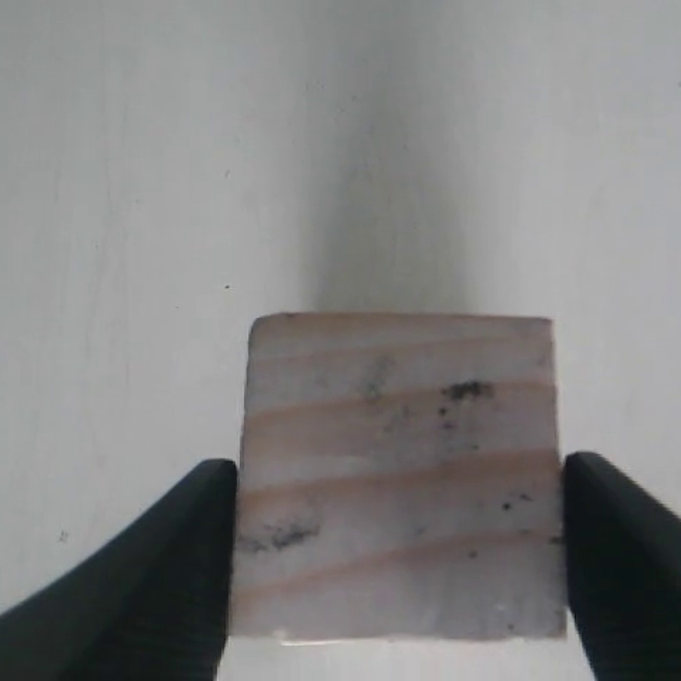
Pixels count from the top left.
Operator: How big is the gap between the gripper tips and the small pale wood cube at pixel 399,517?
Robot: Around 17 mm, I'd say.
